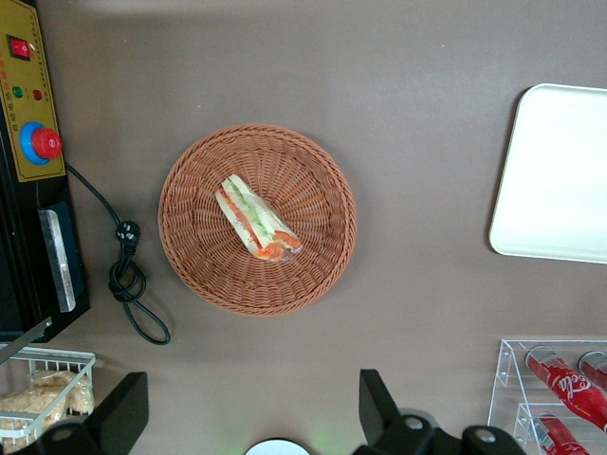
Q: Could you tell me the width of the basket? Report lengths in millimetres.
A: It measures about 298 mm.
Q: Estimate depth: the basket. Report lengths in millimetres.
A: Roughly 580 mm.
